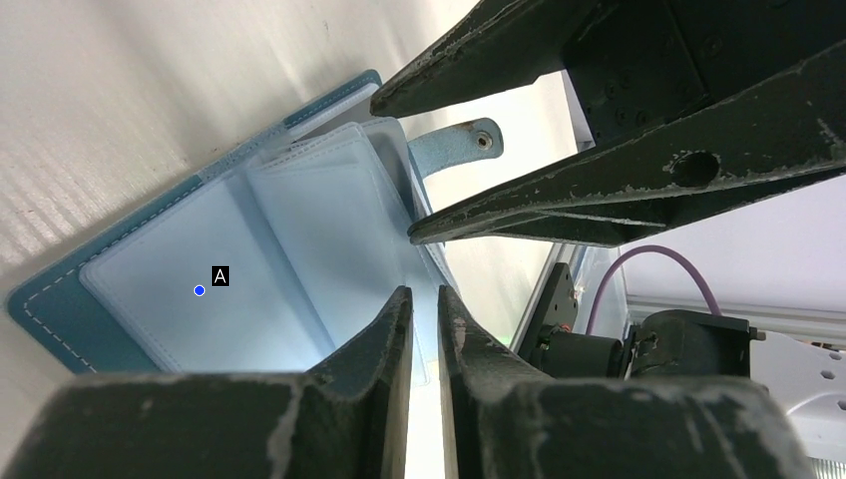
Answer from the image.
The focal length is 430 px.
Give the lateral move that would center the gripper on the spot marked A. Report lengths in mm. For the spot marked A: 71mm left.
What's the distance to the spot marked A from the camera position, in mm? Looks like 135mm.
